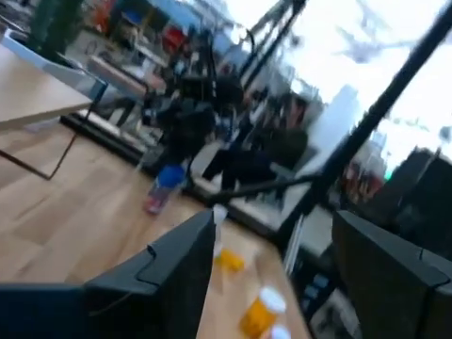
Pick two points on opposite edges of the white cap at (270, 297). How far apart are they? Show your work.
Physical size ≈ 4.5 cm
Endpoints: (261, 289), (284, 311)
Size in pixels = √((284 − 261)² + (311 − 289)²) = 32 px
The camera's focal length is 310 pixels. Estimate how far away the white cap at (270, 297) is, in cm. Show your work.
Distance from the camera = focal length × physical size ÷ size in pixels = 310 × 4.5 ÷ 32 = 43.6 cm
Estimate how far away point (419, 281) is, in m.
0.061
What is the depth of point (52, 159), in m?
0.529
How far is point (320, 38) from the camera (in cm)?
357.7
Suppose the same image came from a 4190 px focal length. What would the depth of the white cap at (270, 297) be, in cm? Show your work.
Distance from the camera = focal length × physical size ÷ size in pixels = 4190 × 4.5 ÷ 32 = 589.2 cm
